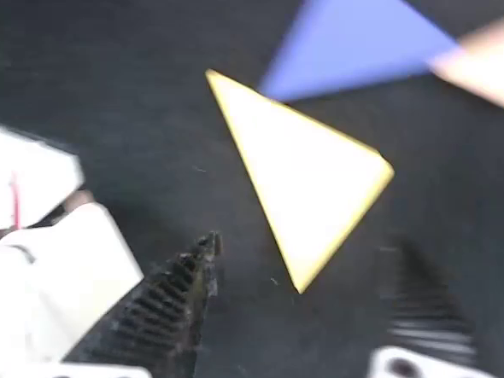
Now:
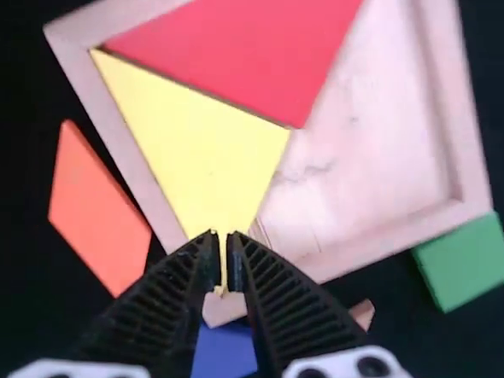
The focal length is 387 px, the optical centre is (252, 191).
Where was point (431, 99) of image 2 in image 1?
out of view
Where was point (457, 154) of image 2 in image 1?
out of view
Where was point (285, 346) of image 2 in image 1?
on the gripper
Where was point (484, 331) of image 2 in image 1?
out of view
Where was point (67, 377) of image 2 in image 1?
on the gripper
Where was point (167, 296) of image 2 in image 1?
on the gripper
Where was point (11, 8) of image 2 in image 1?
out of view
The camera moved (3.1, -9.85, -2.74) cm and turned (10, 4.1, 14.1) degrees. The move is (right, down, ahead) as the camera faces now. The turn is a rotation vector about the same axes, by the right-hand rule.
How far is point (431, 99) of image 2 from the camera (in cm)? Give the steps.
In image 1: out of view, so can't triangulate
Estimated depth ≈ 14.2 cm
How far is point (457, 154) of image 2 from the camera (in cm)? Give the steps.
In image 1: out of view, so can't triangulate
Estimated depth ≈ 14.5 cm
